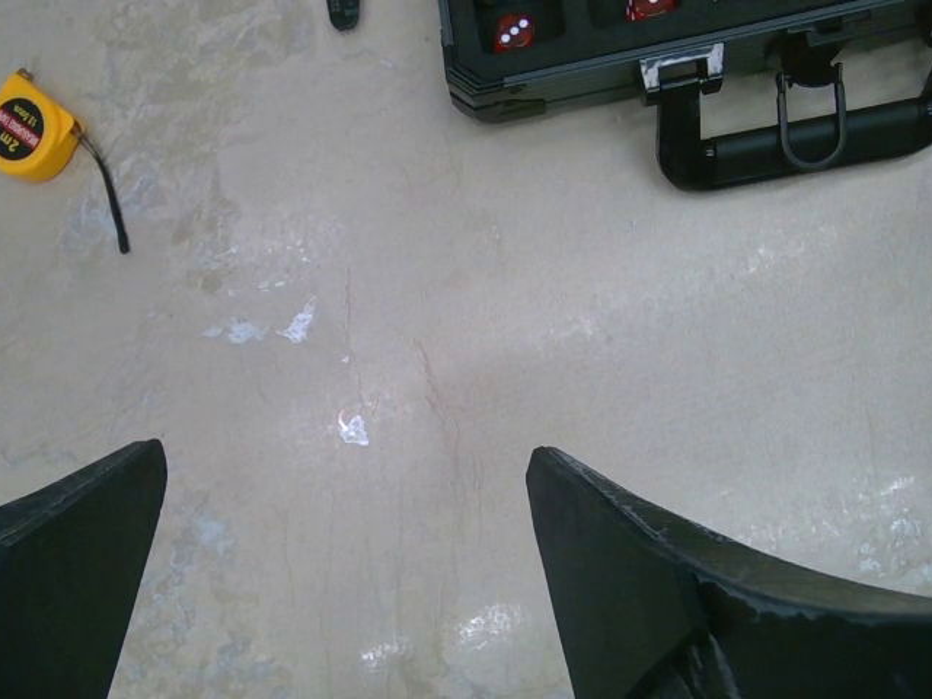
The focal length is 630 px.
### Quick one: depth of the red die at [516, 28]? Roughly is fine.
approximately 31 cm

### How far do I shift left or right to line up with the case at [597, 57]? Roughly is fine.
right: 11 cm

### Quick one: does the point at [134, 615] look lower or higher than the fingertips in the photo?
lower

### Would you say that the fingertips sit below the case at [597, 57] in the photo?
yes

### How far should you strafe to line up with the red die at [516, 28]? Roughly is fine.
right: 8 cm

